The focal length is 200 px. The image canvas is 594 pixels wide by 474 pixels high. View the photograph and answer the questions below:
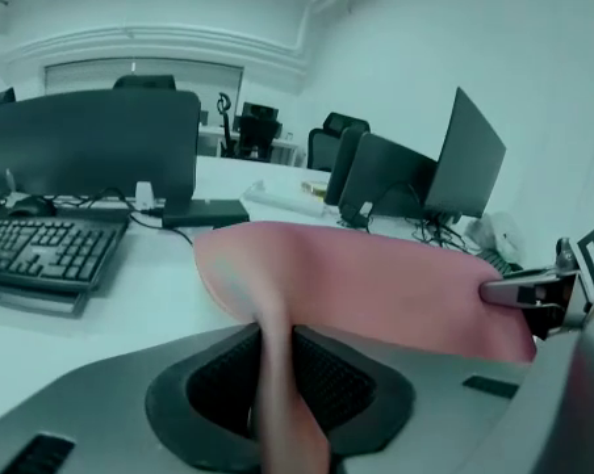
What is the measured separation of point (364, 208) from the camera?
0.614 meters

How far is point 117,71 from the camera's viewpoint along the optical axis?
66.29 inches

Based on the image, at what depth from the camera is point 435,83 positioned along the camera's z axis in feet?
3.571

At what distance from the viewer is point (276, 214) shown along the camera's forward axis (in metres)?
0.510

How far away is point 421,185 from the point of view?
64.4 cm

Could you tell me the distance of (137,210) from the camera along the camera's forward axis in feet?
1.076

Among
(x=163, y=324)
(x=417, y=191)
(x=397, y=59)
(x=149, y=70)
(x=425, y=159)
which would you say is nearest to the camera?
(x=163, y=324)

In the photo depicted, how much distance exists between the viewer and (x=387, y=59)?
56.03 inches

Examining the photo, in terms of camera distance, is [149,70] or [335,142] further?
[149,70]

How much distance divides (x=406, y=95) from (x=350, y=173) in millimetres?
1504

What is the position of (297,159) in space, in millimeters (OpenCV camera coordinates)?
(26, -1277, 3120)

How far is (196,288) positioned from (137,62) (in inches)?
149.53

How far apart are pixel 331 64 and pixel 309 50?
75.2 centimetres

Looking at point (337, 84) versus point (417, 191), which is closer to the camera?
point (417, 191)

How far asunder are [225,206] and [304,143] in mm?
2888

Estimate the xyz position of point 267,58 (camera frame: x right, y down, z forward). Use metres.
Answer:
(-0.389, -2.774, 2.382)

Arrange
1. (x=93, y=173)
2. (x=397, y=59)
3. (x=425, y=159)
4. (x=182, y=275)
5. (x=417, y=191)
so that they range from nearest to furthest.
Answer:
(x=182, y=275)
(x=93, y=173)
(x=425, y=159)
(x=417, y=191)
(x=397, y=59)

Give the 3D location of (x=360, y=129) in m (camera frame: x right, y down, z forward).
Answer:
(0.491, -0.797, 1.345)

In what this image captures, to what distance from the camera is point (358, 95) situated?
1.834m

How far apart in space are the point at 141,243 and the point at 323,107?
2835mm

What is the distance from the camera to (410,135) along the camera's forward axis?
4.546ft

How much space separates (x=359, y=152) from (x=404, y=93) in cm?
149.7
